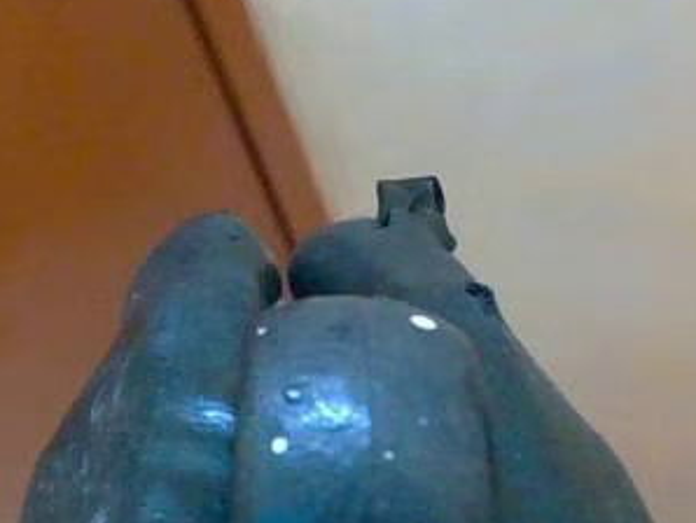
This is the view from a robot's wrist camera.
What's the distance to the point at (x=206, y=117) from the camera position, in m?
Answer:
0.581 m, roughly.
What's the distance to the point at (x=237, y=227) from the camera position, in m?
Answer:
0.089 m, roughly.
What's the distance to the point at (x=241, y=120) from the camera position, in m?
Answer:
0.576 m, roughly.
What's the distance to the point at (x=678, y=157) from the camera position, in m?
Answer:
0.508 m, roughly.
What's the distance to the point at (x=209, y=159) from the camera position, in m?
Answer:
0.604 m, roughly.
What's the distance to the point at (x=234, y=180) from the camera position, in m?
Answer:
0.611 m, roughly.
